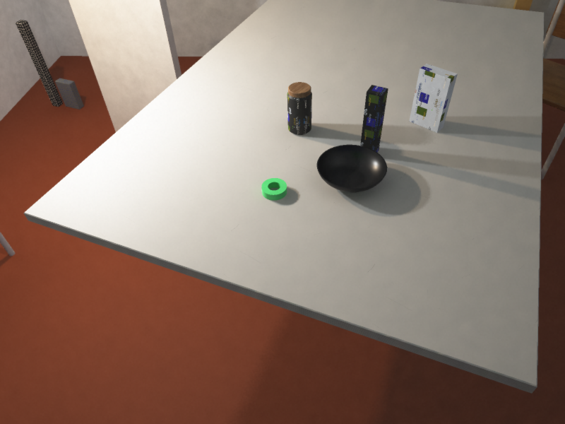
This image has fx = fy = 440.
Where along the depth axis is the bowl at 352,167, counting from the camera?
1.18 metres
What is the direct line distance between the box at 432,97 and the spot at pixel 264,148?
0.49 metres
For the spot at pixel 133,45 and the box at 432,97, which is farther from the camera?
the spot at pixel 133,45
